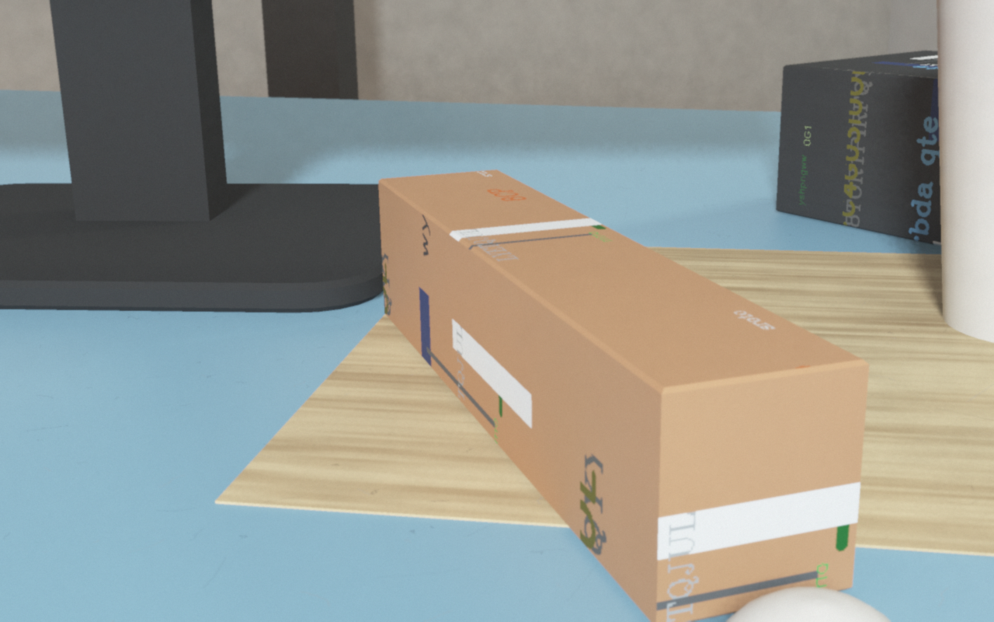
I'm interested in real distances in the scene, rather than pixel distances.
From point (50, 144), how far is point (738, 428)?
2.084ft

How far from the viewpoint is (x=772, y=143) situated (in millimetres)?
697

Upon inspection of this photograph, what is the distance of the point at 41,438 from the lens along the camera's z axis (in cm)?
29.6

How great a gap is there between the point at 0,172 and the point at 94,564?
0.470 metres

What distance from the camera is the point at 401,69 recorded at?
330.2 cm

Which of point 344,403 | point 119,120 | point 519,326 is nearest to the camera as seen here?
point 519,326

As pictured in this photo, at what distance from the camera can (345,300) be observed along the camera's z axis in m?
0.394

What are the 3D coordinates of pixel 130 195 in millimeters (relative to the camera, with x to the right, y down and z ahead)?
(-145, -46, 480)

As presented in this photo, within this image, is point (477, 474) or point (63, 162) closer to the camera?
point (477, 474)

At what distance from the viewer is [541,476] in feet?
0.841

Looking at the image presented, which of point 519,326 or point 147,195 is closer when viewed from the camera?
point 519,326

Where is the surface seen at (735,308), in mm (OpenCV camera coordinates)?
(47, -1, 237)

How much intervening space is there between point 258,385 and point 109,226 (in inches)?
6.96

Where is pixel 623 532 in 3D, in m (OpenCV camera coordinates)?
(0.023, 0.040, 0.217)

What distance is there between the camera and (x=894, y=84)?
46.2 centimetres

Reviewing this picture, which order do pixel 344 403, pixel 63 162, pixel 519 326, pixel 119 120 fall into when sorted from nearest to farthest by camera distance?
pixel 519 326 → pixel 344 403 → pixel 119 120 → pixel 63 162

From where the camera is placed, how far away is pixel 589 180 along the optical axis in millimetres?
599

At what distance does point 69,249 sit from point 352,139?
0.317 metres

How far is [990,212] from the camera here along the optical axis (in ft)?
1.113

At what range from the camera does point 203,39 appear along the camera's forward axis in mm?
470

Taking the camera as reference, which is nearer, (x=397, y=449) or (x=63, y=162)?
(x=397, y=449)

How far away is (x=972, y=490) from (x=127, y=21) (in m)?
0.347

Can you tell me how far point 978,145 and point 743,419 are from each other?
0.176 meters
